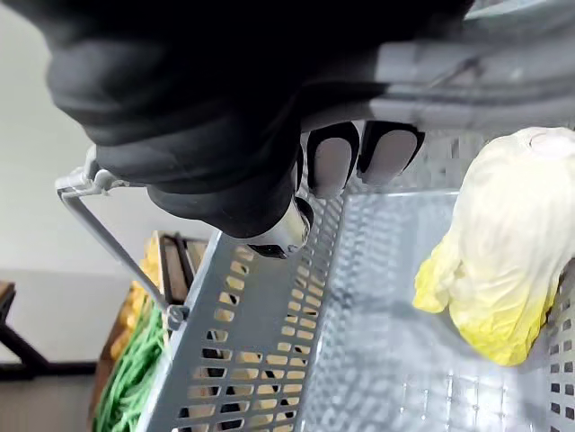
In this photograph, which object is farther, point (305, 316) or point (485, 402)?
point (305, 316)

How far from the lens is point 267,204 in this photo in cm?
7.3

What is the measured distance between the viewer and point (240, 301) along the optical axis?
0.229m

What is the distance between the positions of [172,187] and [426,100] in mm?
62

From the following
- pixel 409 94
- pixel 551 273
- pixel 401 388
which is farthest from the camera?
pixel 401 388

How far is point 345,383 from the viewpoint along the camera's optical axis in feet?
0.913

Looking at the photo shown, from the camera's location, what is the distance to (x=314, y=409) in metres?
0.282

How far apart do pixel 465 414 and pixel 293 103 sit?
0.289 m

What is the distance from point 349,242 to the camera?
339 millimetres

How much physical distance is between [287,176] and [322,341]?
11.09 inches

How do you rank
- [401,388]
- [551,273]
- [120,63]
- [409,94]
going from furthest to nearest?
[401,388]
[551,273]
[409,94]
[120,63]

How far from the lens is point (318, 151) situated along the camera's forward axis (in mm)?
89

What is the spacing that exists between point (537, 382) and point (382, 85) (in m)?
0.277

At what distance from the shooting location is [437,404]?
0.235 meters

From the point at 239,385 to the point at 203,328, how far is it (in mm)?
65

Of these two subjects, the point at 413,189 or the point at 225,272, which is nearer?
the point at 225,272

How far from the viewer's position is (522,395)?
0.210m

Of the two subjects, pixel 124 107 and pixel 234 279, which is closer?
pixel 124 107

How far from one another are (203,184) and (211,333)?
7.03 inches

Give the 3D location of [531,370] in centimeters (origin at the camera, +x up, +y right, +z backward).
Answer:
(-11.5, 20.0, -21.2)

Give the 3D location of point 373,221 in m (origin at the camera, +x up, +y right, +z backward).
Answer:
(0.006, 0.115, -0.335)

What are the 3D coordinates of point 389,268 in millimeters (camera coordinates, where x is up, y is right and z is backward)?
(-47, 121, -301)

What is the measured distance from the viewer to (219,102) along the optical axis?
0.048 meters
